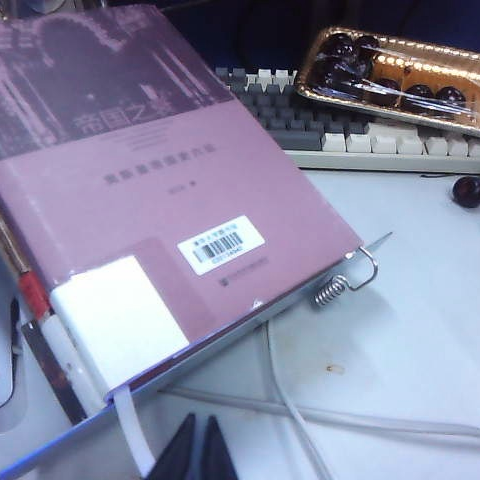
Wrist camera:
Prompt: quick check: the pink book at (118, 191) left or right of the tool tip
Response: left

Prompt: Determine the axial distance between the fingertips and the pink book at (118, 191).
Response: 5.1 in

